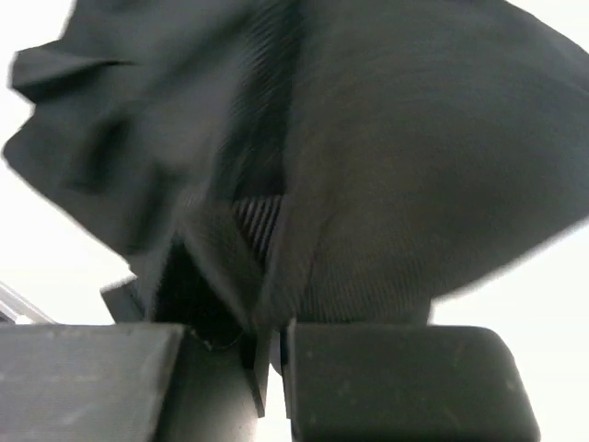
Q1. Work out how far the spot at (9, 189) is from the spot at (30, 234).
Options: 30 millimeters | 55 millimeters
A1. 55 millimeters

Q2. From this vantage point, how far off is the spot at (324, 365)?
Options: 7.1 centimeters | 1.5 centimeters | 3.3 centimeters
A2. 3.3 centimeters

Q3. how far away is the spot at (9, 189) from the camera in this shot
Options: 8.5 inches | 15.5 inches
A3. 15.5 inches

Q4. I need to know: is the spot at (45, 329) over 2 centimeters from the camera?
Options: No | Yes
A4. Yes

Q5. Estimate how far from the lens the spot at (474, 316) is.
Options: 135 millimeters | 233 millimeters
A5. 233 millimeters

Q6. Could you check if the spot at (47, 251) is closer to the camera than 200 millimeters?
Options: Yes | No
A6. No

